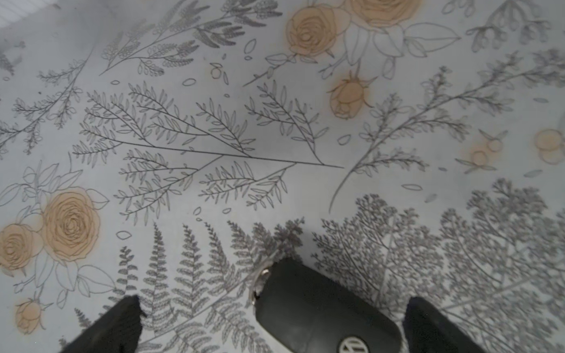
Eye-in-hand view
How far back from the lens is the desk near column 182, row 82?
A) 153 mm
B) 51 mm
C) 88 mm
A

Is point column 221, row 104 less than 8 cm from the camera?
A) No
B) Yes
A

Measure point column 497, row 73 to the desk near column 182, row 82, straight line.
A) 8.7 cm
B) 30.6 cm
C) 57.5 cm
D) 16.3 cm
D

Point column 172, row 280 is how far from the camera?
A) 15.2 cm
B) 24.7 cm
A

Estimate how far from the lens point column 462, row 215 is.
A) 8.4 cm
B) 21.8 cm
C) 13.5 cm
C

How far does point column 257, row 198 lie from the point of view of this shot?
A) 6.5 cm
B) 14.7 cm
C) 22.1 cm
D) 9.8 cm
B

